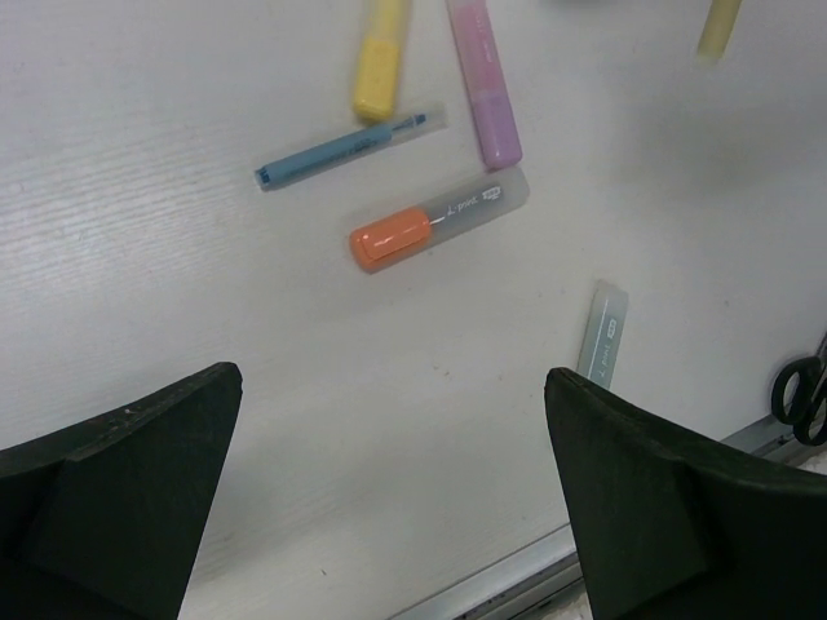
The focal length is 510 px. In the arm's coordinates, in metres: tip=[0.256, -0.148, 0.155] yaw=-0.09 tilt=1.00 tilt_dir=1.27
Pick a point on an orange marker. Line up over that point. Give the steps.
Orange marker: at (390, 235)
Going straight down, the gripper lands at: (319, 367)
Offset right in the picture: about 0.035 m
Offset up in the picture: about 0.073 m
Picture right, in the arm's axes = (cos(yaw), sin(yaw)) = (cos(-0.09), sin(-0.09)) = (0.996, -0.090)
Picture up, in the arm's axes = (-sin(yaw), cos(yaw)) = (0.090, 0.996)
Move = offset right * picture right + offset up * picture up = 0.035 * (0.996, -0.090) + 0.073 * (0.090, 0.996) = (0.041, 0.070) m
Goal = tip + move = (0.256, -0.148) + (0.041, 0.070) = (0.297, -0.078) m
Distance to move = sqrt(0.041^2 + 0.070^2) = 0.081 m
Lined up already (within 0.02 m)? 0.081 >= 0.02, so no
